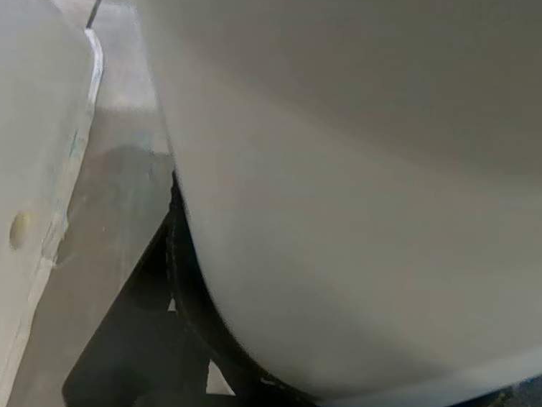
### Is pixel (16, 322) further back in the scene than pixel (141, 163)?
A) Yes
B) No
B) No

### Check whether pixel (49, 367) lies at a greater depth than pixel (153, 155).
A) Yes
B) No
B) No

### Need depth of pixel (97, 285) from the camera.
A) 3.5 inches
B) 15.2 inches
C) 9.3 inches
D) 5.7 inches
C) 9.3 inches

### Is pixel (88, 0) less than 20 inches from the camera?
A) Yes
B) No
A) Yes

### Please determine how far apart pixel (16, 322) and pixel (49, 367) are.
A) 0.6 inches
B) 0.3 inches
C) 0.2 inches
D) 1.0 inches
D) 1.0 inches

